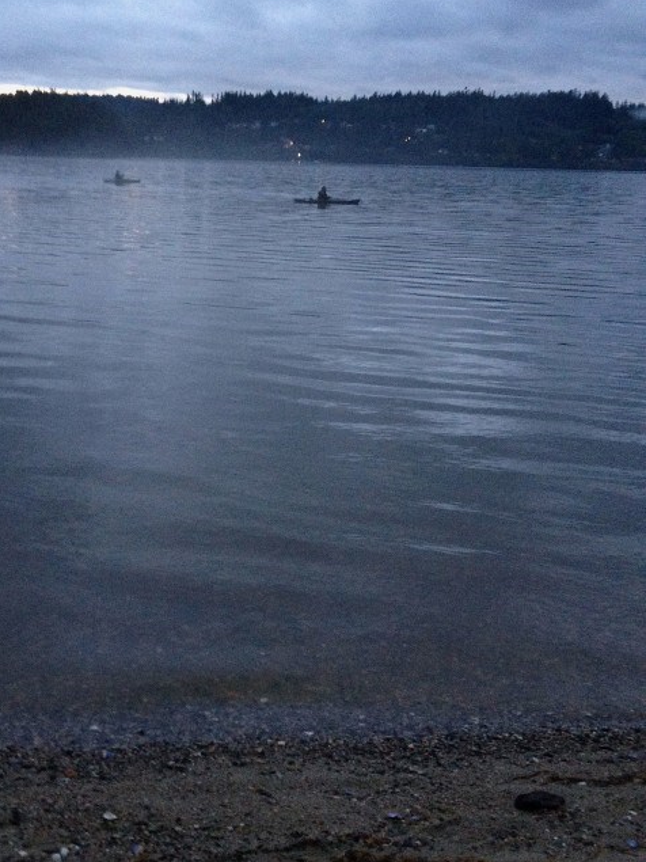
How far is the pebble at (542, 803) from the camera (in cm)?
510.2
